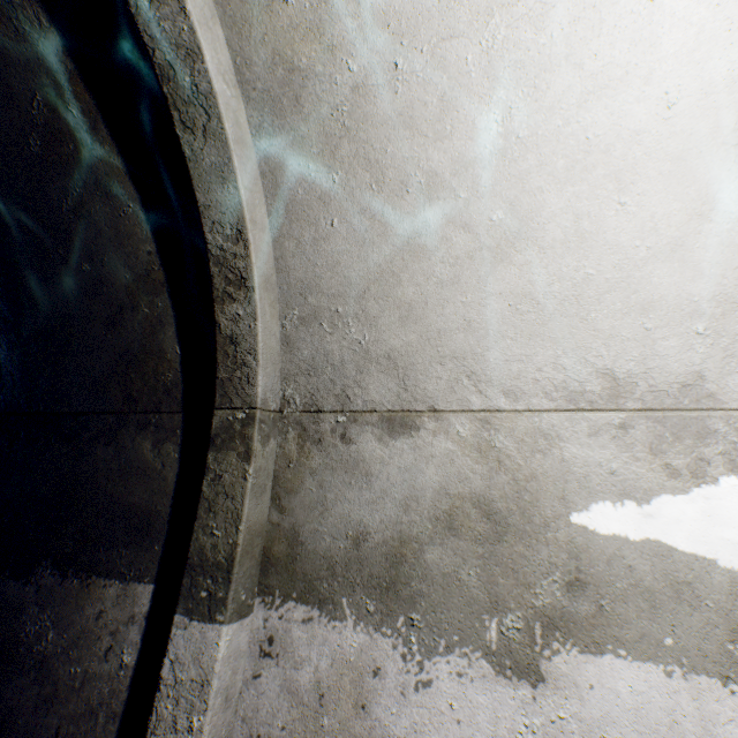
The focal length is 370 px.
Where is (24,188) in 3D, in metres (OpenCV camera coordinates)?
(-2.12, -1.11, 2.27)

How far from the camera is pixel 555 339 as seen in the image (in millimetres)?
1759

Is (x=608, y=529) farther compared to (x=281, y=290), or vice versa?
(x=281, y=290)

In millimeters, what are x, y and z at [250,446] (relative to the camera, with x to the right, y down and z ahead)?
(-584, 385, 1823)

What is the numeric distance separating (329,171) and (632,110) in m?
1.34

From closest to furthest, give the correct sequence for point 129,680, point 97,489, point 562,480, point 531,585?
point 531,585
point 562,480
point 129,680
point 97,489

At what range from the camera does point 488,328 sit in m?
1.83

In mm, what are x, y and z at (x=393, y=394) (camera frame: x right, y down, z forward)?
(130, 136, 1928)

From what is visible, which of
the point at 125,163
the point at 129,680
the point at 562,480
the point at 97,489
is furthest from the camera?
the point at 97,489

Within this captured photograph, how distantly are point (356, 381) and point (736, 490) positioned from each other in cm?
168

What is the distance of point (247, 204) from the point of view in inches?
71.7

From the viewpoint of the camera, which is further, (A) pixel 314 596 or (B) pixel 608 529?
(A) pixel 314 596

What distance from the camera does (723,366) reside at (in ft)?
5.21

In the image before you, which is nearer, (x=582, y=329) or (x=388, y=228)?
(x=582, y=329)

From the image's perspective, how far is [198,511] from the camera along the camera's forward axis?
5.84 feet

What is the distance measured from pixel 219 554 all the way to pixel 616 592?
5.50ft

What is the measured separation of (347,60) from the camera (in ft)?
5.41

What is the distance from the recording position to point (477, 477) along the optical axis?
173 centimetres

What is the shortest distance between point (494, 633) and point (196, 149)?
2.52 metres

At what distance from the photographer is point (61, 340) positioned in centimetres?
250

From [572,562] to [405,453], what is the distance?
83 centimetres

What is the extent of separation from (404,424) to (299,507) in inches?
27.0

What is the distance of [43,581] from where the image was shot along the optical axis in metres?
2.08
